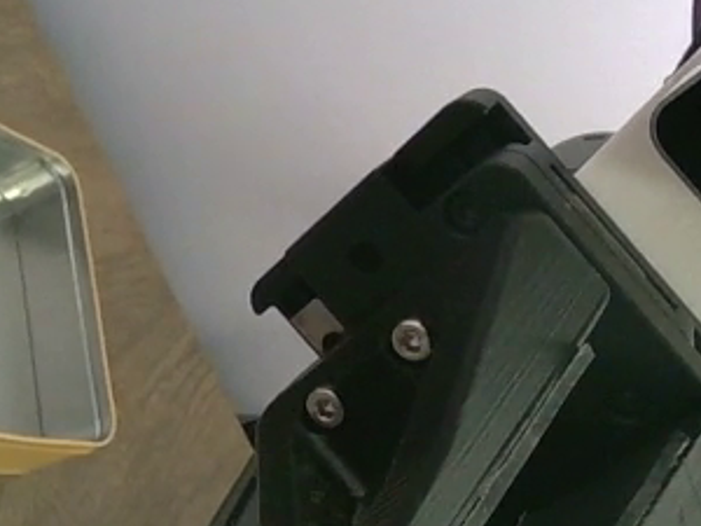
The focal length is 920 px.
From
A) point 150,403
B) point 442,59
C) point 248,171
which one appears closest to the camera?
point 150,403

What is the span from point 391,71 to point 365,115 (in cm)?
4.1

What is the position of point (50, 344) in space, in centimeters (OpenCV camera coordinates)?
(-17.5, 4.8, 54.0)

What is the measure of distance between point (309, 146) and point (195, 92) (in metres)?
0.104

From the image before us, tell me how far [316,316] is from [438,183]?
3.7cm

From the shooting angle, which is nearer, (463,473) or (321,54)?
(463,473)

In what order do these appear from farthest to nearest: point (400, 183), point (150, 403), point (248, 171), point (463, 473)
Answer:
point (248, 171), point (150, 403), point (400, 183), point (463, 473)

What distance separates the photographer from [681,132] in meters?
0.136

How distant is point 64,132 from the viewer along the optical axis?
2.237 feet

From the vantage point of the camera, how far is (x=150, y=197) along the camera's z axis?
0.786m

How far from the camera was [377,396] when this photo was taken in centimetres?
15.2

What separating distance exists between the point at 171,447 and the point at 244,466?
9.9cm

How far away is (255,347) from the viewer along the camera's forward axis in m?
0.812

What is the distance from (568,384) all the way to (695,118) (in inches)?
1.73

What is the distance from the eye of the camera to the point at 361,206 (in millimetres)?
171

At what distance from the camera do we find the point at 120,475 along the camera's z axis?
1.972 ft

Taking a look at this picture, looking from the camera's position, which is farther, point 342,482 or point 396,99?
point 396,99

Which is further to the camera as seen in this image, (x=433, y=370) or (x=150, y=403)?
(x=150, y=403)

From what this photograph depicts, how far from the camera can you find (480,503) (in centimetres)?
11.1

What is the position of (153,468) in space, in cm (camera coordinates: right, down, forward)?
(-13.6, 14.2, 63.6)

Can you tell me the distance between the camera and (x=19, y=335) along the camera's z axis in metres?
0.551

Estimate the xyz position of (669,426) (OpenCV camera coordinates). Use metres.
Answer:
(0.050, 0.025, 0.140)
